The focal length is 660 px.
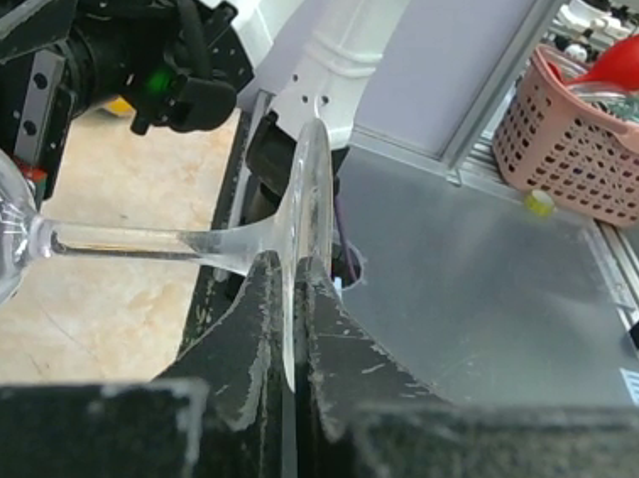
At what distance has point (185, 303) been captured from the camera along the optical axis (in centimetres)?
59.1

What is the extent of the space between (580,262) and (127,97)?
724 millimetres

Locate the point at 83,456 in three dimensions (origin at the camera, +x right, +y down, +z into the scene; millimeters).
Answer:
(-12, 11, 33)

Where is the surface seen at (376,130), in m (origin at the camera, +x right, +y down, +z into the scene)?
(0.081, -0.156, 0.947)

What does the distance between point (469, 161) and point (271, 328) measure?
3.092 feet

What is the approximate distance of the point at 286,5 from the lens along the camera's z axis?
1.284ft

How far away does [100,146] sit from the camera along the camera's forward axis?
0.701 metres

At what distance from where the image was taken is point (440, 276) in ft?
2.505

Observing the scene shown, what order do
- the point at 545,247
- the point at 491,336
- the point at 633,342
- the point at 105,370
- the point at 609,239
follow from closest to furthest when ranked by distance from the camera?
the point at 105,370, the point at 491,336, the point at 633,342, the point at 545,247, the point at 609,239

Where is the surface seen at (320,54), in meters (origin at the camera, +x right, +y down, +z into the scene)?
(0.000, -0.151, 0.533)

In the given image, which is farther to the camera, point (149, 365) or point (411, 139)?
point (411, 139)

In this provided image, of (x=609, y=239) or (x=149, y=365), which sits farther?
(x=609, y=239)

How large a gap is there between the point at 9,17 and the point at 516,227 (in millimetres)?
815

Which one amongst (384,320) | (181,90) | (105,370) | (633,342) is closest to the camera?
(181,90)

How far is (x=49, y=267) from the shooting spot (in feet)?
1.834

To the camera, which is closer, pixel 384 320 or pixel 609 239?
pixel 384 320

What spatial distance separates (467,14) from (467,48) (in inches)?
1.84

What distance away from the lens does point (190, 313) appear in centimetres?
58.6

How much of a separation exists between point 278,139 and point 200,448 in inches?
21.77

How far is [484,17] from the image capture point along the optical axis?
2.756 feet

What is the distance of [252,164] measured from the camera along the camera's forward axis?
608mm

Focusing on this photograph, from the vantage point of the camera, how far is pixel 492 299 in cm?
76.8

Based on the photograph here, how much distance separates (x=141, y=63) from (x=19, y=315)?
0.271 m
